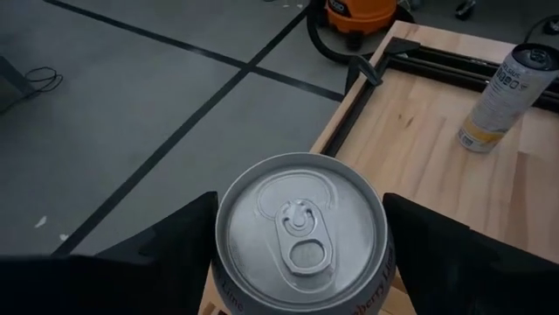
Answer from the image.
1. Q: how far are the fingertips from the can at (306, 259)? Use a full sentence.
The gap from the gripper tips to the can at (306, 259) is around 26 mm.
